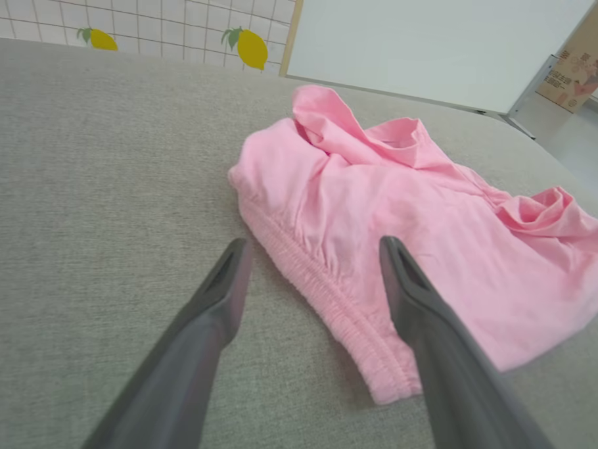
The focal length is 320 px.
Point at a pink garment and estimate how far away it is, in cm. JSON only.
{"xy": [343, 185], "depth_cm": 19.2}
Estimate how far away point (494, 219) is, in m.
0.236
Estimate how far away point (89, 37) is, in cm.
68.1
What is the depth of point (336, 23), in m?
0.939
